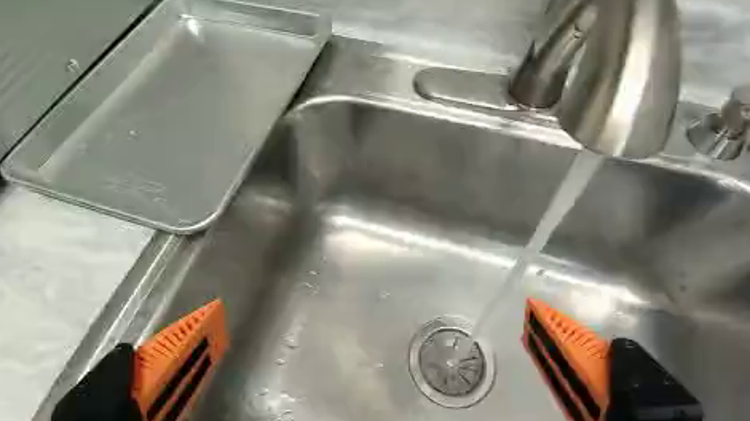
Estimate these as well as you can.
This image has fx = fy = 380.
**Question:** Which horizontal direction in the frame leads the metal tray at pixel (153, 141) to the tap?
**Answer:** right

**Question:** Measured from the camera, is the tap closer or farther than the metal tray at pixel (153, 141)?
**Answer:** closer

**Question:** Seen from the camera, does the round drain have to move closer or farther to get over to the tap?
**Answer:** closer

